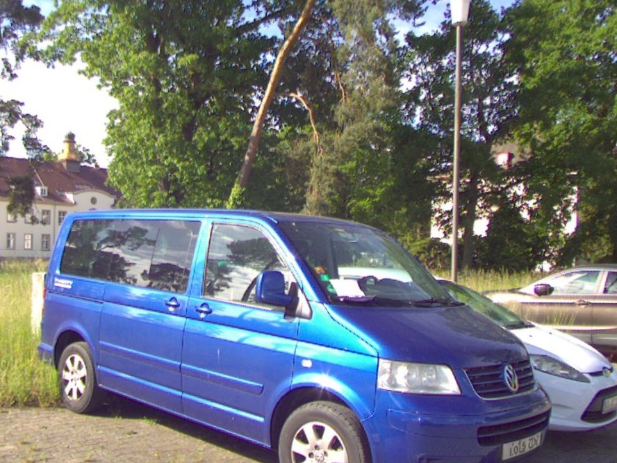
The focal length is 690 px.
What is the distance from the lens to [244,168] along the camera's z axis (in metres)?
35.3

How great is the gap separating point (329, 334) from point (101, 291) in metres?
2.61

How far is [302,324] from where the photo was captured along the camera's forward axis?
183 inches

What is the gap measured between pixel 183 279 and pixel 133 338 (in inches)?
28.8

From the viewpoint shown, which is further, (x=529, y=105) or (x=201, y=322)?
(x=529, y=105)

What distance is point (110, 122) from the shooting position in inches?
1480

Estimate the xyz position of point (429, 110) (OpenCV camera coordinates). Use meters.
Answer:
(7.68, -7.62, 48.50)

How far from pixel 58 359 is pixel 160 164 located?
31.9 metres

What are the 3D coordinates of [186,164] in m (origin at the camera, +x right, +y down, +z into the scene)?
(-6.29, -3.36, 35.36)

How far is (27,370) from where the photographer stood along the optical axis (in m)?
6.63

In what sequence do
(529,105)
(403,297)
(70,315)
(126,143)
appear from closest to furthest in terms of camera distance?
1. (403,297)
2. (70,315)
3. (126,143)
4. (529,105)

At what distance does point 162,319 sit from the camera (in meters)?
5.52

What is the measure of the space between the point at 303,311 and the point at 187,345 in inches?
46.6

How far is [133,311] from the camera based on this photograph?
5746 mm

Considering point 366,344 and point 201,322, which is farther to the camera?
point 201,322

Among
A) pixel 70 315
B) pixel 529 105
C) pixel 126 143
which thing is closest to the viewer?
pixel 70 315

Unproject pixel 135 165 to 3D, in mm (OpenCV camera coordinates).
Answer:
(-9292, -3455, 36326)

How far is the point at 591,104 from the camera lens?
55674 mm

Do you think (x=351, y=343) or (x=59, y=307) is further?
(x=59, y=307)

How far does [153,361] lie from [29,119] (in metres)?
44.6

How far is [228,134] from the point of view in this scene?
118 feet

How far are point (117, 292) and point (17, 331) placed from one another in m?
2.31

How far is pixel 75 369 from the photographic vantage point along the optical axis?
253 inches
